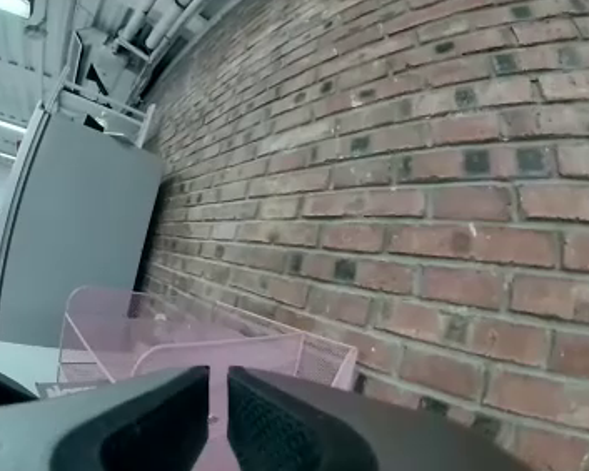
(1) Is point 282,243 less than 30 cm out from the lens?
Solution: Nope.
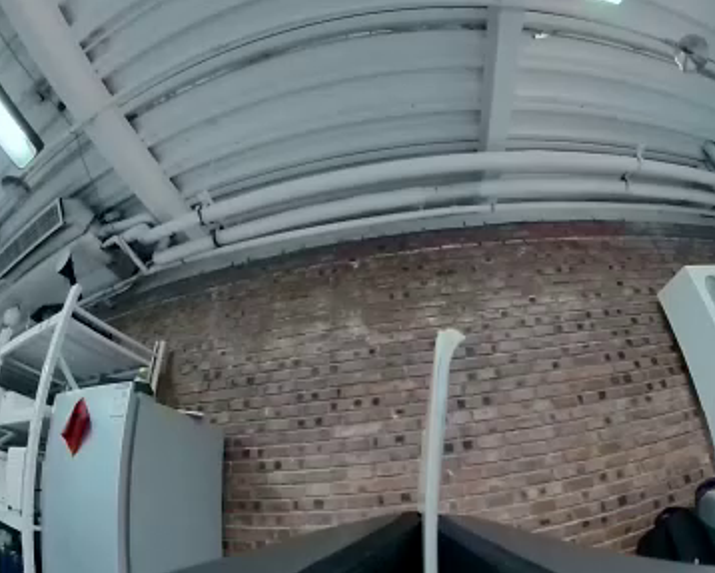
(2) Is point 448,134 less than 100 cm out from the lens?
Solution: Nope.
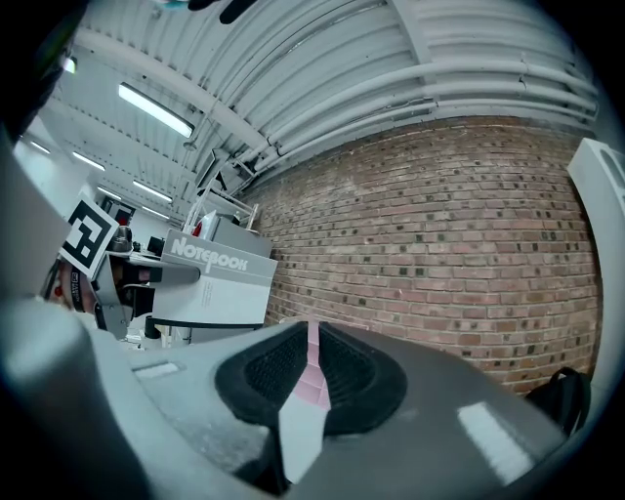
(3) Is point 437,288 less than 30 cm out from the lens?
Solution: Nope.
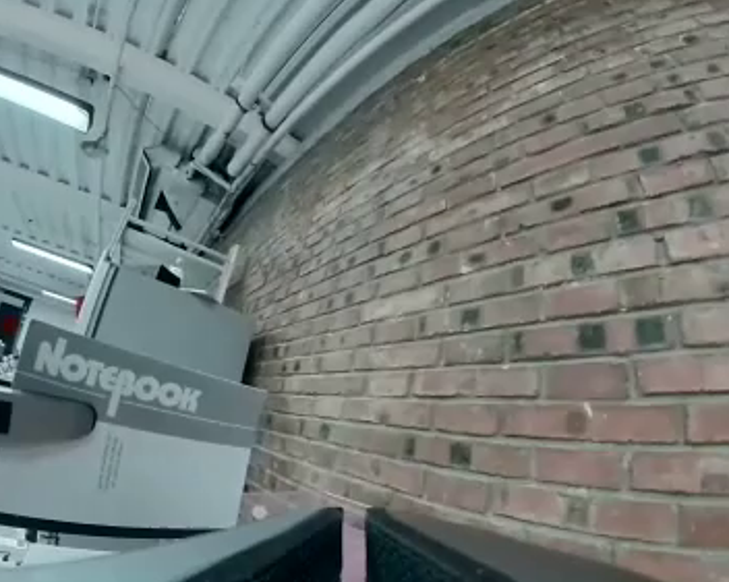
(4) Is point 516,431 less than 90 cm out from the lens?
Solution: Yep.
